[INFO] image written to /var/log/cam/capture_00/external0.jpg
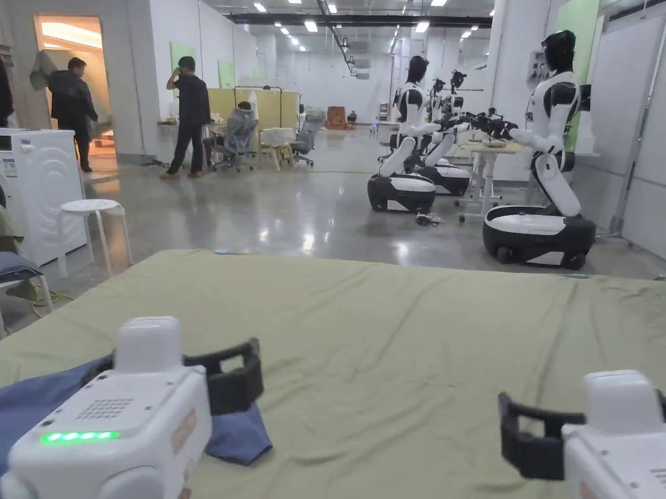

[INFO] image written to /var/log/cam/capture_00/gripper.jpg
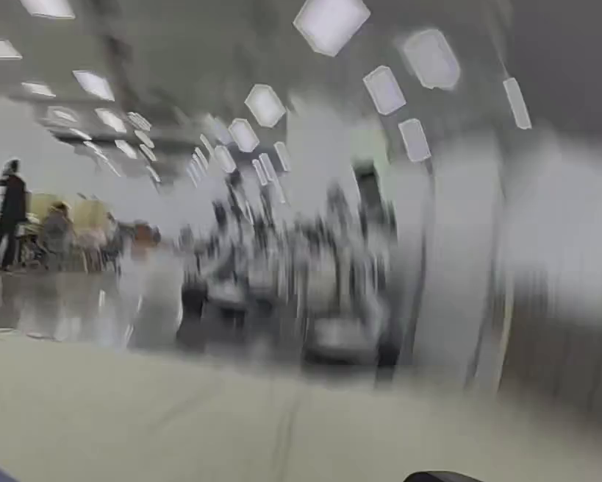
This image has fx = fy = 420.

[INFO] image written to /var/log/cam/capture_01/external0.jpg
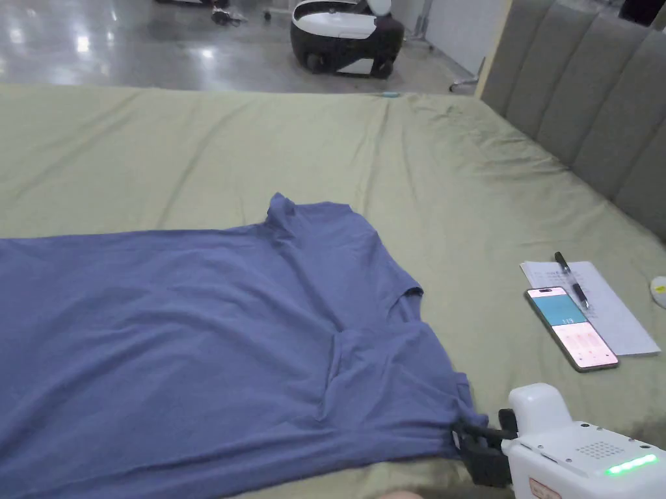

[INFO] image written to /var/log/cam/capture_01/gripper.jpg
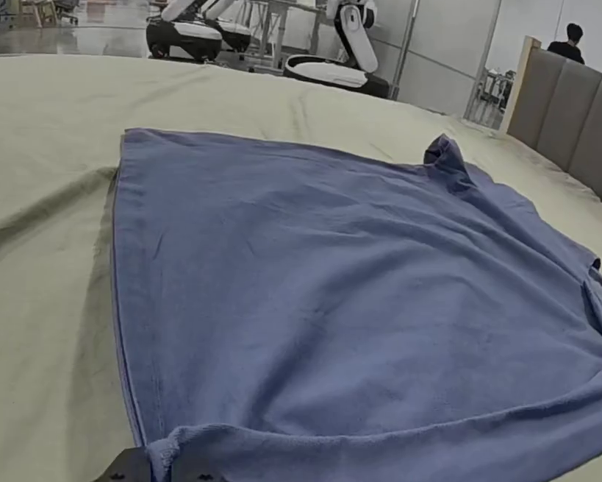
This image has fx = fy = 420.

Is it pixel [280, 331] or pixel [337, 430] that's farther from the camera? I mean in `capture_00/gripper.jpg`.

pixel [280, 331]

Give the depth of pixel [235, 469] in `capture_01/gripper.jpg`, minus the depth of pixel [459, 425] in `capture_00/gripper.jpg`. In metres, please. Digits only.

-1.07

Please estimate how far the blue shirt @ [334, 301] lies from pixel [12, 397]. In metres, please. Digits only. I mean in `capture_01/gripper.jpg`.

0.20

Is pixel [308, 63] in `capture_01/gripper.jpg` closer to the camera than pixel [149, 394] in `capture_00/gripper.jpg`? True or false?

False.

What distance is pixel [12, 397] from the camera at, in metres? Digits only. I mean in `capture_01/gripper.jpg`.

0.15

